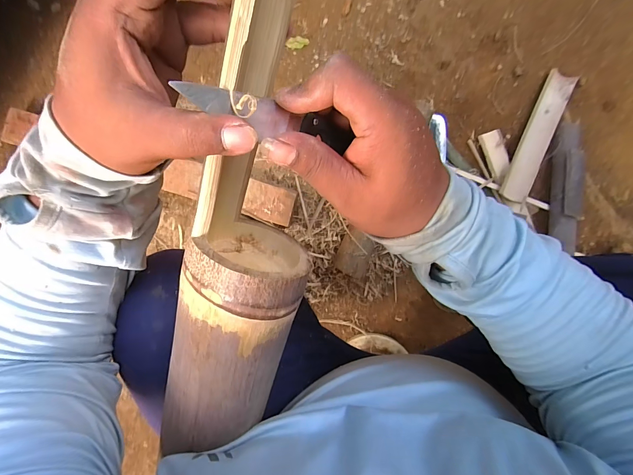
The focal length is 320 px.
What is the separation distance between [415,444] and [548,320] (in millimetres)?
126

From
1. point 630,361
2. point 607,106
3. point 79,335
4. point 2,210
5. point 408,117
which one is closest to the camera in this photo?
point 408,117

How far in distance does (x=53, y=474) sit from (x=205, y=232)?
0.166m

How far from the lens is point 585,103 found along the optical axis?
835 millimetres

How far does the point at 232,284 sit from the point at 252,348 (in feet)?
0.164

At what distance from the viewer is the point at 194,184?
0.751 metres

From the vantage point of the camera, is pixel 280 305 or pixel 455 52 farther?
pixel 455 52

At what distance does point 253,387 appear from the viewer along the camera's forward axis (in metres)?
0.224

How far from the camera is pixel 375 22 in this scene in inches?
29.86

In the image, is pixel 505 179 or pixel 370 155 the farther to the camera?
pixel 505 179

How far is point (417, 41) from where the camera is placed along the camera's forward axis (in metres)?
0.764

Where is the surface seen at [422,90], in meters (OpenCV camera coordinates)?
(0.258, -0.356, 0.768)

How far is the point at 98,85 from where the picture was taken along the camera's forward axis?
152 millimetres

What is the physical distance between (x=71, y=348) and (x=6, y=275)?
0.237ft

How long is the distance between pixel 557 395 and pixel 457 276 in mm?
141

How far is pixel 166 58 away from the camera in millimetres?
196

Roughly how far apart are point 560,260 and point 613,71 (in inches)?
37.94

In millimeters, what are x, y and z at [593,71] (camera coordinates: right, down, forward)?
(724, -433, 828)

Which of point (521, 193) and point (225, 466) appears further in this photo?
point (521, 193)

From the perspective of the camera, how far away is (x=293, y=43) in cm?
76.8

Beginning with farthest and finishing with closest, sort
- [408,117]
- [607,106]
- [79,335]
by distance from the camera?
[607,106] → [79,335] → [408,117]

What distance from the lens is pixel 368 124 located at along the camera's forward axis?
0.168 meters

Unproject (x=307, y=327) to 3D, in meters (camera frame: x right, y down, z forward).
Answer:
(-0.010, 0.109, 0.390)
